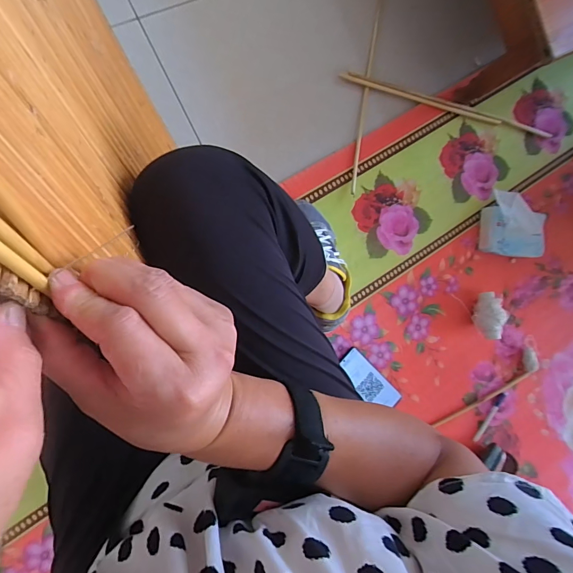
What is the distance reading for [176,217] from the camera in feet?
1.031

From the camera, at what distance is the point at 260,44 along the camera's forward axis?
0.723m

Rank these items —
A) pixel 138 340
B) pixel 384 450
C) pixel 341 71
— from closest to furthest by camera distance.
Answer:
1. pixel 138 340
2. pixel 384 450
3. pixel 341 71

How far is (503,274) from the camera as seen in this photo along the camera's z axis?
3.006 ft

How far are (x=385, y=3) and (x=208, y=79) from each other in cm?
39.5

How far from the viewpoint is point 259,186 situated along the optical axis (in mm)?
345

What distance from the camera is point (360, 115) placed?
2.493 feet

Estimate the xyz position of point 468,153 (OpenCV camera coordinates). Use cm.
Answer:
(39.4, -28.9, 81.5)

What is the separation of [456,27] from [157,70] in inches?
24.20

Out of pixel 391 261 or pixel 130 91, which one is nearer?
pixel 130 91

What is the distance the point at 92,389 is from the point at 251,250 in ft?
0.585

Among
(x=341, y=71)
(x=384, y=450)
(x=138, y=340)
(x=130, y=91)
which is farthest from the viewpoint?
(x=341, y=71)

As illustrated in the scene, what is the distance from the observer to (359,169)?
767 millimetres

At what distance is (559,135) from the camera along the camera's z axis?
834 mm

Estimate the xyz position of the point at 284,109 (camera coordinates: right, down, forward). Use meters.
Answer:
(-0.004, -0.352, 0.746)

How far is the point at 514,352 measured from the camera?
1.027m

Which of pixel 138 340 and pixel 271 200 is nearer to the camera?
pixel 138 340

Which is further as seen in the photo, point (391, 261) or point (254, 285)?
point (391, 261)

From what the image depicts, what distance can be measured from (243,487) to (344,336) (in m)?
0.549

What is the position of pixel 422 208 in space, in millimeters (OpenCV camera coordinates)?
(295, -170, 817)

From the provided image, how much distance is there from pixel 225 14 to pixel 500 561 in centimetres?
85.3

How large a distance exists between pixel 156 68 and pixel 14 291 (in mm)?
675

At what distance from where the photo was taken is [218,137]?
0.717 m
